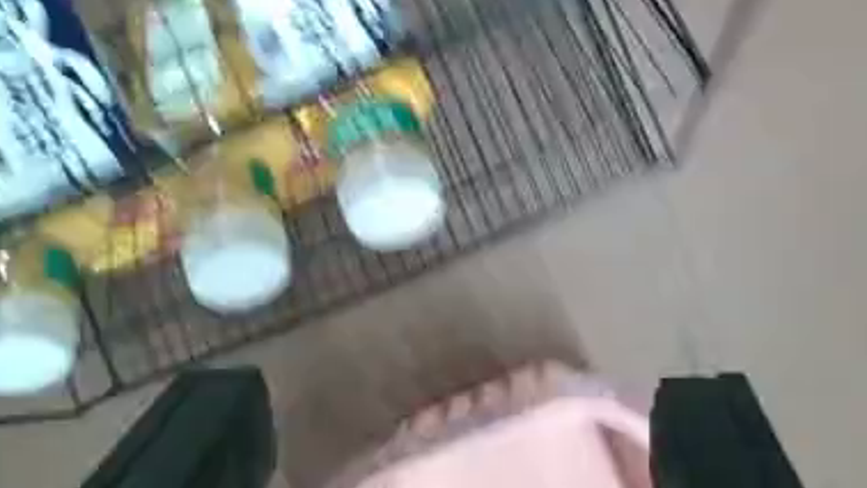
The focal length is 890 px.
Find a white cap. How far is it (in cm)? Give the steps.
Location: (391, 189)
Opposite edges: (381, 140), (399, 249)
Apparent size = sqrt((399 - 381)^2 + (249 - 140)^2) = 110 px
Real size ≈ 4.6 cm
Distance = focal length * real size / apparent size = 890 * 4.6 / 110 = 37.2 cm
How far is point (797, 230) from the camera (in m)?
0.621
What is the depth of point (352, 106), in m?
0.373
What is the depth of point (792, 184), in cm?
62.2
